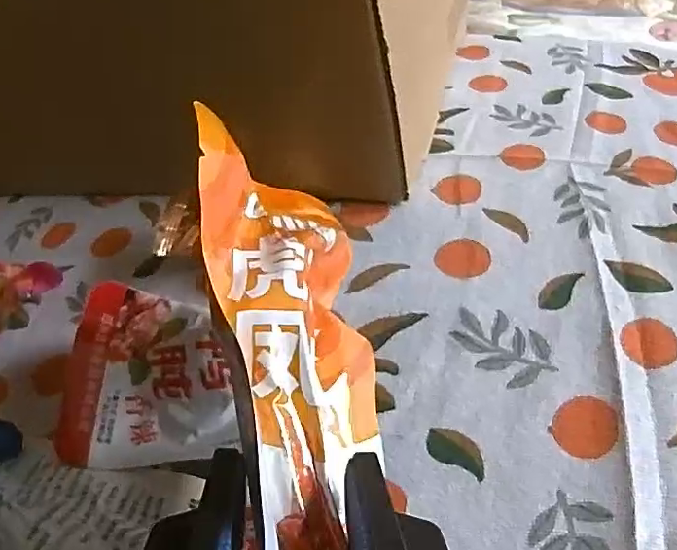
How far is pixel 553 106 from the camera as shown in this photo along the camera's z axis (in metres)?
0.277

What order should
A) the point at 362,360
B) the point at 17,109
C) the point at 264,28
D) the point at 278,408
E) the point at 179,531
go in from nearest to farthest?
the point at 179,531, the point at 278,408, the point at 362,360, the point at 264,28, the point at 17,109

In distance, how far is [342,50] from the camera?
0.195m

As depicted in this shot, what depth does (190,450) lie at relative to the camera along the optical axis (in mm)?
169

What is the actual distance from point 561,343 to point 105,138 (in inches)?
8.38

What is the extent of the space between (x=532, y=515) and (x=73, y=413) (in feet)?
0.469

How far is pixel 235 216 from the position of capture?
0.130m

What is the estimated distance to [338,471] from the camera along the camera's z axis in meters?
0.113

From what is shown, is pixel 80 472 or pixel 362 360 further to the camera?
pixel 80 472

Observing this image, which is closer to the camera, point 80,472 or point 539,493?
point 539,493

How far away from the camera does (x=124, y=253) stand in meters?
0.255

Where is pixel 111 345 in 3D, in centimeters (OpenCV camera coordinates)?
(-7.4, 2.2, 18.4)

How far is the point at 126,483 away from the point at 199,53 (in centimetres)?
15.4

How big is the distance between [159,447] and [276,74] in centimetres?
13.6

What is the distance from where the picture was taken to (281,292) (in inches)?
4.88

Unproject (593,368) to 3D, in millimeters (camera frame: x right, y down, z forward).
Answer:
(79, 28, 171)

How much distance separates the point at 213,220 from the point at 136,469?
0.297 ft

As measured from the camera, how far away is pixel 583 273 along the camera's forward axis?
19.9 cm

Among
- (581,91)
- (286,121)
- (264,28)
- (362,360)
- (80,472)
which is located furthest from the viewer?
(581,91)

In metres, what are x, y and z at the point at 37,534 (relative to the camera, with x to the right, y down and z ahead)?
(-0.092, 0.080, 0.155)

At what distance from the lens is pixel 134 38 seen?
8.28 inches

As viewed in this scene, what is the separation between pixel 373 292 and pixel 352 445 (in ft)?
0.310

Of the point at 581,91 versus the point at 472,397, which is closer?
the point at 472,397
